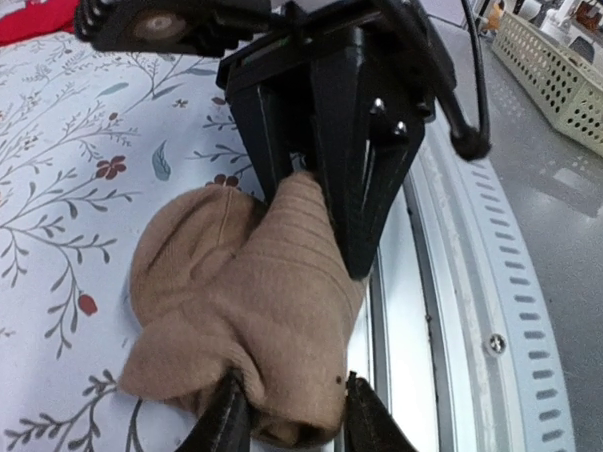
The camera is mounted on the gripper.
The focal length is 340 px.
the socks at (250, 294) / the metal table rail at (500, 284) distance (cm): 14.2
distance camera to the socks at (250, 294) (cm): 9.7
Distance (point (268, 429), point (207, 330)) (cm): 3.4
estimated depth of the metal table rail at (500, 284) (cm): 16.4
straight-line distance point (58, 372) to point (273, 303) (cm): 8.8
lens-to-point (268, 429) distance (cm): 8.6
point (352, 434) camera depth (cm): 8.2
